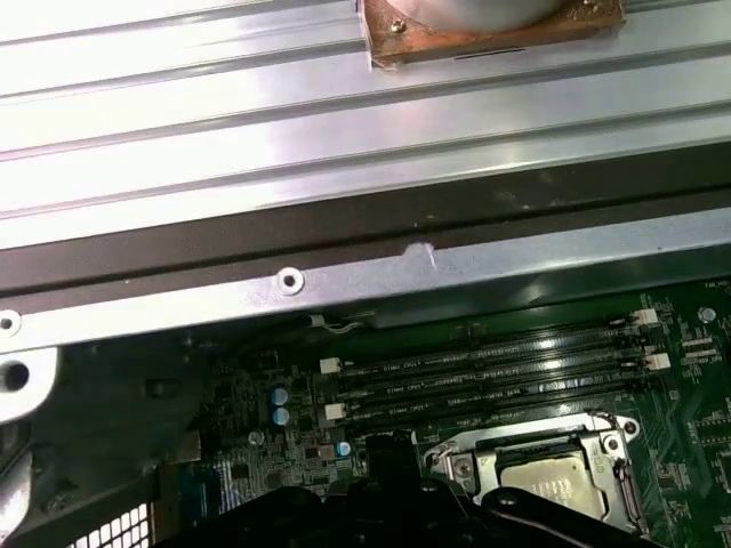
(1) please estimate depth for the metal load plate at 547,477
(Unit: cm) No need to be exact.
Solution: approx. 20 cm
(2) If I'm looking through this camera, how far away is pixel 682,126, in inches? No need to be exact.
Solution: approx. 10 in
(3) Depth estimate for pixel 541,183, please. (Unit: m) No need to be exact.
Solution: approx. 0.08 m
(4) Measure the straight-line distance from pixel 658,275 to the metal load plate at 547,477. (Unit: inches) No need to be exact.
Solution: approx. 4 in
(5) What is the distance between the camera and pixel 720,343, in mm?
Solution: approx. 220 mm
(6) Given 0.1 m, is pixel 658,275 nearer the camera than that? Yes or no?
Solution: no
